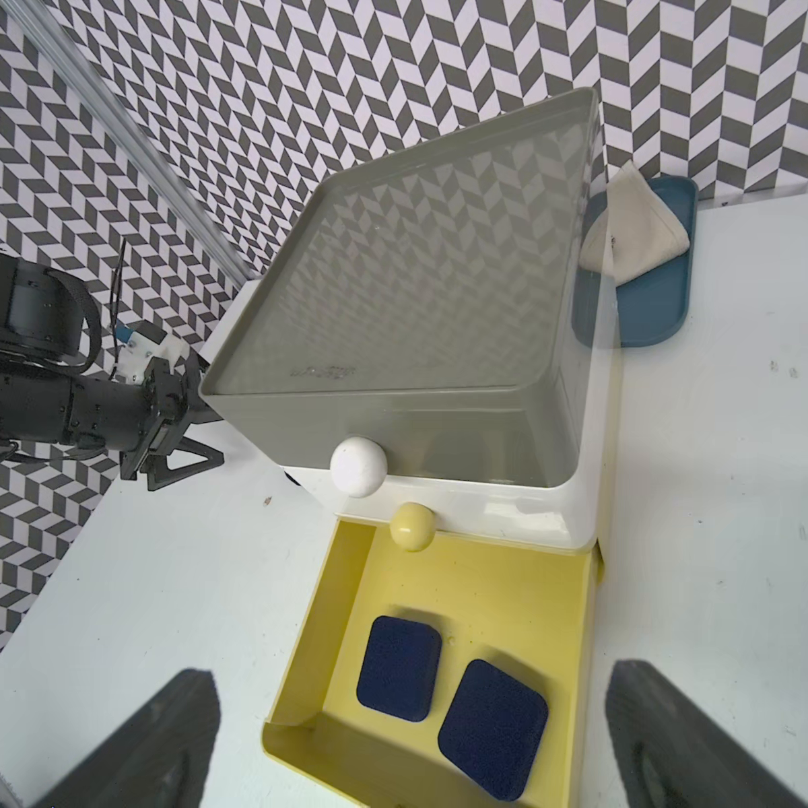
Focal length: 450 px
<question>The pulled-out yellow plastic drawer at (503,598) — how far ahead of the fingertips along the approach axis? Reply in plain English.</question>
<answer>179 millimeters more.</answer>
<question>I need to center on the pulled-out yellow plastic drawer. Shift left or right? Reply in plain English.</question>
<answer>Right, that's it.</answer>
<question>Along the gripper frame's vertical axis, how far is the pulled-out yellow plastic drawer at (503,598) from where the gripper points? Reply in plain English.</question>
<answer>Move the gripper 166 millimeters down.</answer>
